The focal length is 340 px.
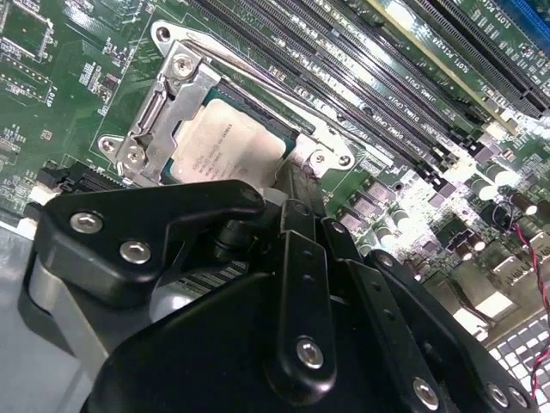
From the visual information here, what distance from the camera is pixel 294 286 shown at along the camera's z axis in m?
0.079

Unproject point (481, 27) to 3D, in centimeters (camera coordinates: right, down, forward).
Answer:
(8.4, -7.2, 13.6)

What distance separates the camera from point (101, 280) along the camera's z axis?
66 mm

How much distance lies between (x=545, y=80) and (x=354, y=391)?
0.521ft

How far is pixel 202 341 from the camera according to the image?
64 mm

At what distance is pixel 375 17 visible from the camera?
0.132 metres

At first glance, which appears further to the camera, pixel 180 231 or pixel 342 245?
pixel 342 245

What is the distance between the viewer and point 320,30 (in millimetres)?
133

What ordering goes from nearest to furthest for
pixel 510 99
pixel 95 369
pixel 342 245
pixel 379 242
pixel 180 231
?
pixel 95 369, pixel 180 231, pixel 342 245, pixel 510 99, pixel 379 242

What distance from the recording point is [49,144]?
0.157 meters

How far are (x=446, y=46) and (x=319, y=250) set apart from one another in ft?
0.346

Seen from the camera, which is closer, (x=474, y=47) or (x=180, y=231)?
(x=180, y=231)

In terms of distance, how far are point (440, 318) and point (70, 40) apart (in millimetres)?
168

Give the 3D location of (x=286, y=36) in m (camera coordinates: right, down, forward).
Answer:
(0.005, -0.067, 0.134)

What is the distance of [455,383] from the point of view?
0.273ft

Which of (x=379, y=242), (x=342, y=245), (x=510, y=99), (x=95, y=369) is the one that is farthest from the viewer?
(x=379, y=242)

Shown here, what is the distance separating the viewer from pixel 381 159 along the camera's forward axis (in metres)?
0.163

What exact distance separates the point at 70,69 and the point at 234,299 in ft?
0.415

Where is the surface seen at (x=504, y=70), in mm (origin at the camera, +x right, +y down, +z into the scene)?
(93, -54, 135)

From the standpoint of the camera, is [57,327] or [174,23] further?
[174,23]

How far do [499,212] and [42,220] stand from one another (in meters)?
0.188

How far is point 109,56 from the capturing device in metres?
0.139

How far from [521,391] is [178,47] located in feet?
0.505
